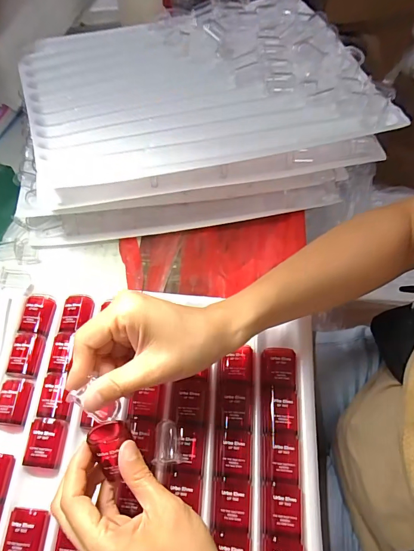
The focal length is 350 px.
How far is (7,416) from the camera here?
0.28 metres

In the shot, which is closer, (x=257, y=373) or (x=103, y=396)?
(x=103, y=396)

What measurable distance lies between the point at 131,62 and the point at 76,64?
69 millimetres

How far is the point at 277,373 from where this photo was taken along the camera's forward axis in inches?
12.74

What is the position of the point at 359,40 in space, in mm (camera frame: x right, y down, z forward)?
(502, -761, 1464)

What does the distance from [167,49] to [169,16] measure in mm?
85

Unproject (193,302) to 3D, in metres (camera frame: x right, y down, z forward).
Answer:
(-0.016, 0.034, 0.370)

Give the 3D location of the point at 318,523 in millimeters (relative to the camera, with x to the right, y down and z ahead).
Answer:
(93, 209, 268)

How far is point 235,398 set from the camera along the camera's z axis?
30.8cm

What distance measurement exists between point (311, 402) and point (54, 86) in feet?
1.53

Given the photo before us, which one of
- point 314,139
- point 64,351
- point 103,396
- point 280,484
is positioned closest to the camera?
point 103,396

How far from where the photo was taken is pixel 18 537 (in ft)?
0.74

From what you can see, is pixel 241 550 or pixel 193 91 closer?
pixel 241 550

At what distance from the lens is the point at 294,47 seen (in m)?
0.51

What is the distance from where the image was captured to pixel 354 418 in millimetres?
361

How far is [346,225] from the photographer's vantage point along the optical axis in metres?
0.34

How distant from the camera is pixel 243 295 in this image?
0.28 meters

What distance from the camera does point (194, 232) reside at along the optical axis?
0.47 metres

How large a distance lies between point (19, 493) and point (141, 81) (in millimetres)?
476

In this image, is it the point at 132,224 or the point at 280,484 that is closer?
the point at 280,484

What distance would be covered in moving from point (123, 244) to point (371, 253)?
0.920 feet

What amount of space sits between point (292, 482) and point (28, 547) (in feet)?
0.72

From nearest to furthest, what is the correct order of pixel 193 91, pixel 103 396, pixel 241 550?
1. pixel 103 396
2. pixel 241 550
3. pixel 193 91
